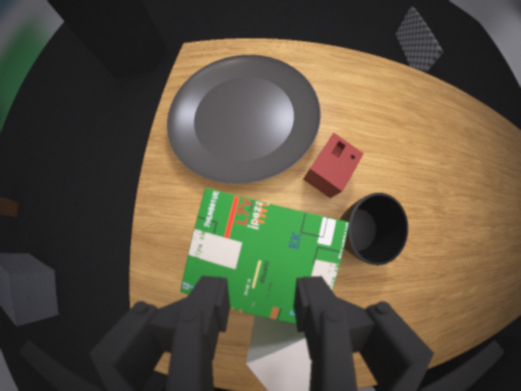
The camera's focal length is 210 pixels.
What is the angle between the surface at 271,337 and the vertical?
0 deg

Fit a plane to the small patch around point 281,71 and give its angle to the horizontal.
29 deg

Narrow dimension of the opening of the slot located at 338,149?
0.5 inches

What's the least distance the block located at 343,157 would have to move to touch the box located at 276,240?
2.8 inches

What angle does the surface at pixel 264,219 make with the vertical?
90 deg

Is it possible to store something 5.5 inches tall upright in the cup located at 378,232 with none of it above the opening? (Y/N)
N

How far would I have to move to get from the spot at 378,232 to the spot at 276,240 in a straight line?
10.9 inches

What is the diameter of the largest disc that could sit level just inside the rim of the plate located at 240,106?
10.8 inches

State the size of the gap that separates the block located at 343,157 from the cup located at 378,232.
0.9 inches

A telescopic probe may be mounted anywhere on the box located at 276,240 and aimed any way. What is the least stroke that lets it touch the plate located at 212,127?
1.8 inches

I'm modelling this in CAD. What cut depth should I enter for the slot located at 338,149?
0.7 inches

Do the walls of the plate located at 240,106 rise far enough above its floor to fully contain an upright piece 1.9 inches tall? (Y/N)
N

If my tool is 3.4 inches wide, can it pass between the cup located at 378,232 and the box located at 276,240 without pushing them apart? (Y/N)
N

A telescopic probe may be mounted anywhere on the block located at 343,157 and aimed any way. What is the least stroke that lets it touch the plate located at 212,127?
0.7 inches

